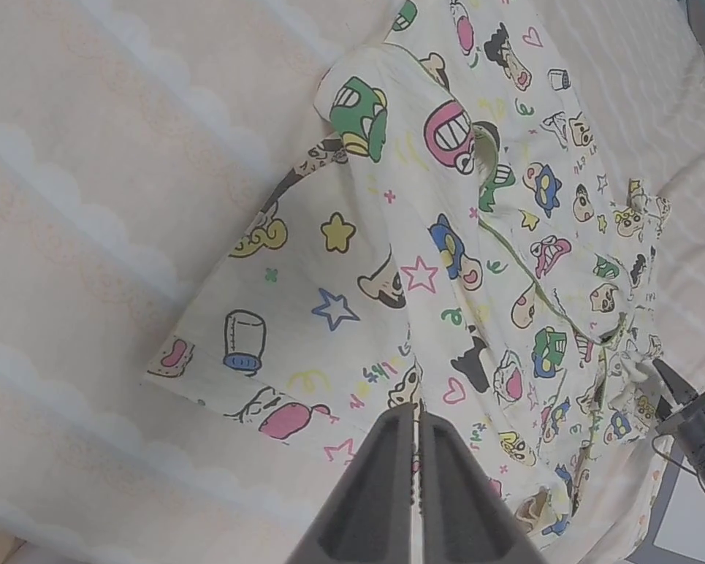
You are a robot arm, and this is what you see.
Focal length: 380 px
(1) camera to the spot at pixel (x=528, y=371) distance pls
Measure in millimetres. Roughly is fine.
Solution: About 319 mm from the camera.
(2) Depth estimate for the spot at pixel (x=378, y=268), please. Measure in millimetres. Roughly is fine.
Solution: Maybe 217 mm.
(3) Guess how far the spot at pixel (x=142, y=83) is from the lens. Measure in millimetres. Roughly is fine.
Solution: I'd estimate 161 mm.
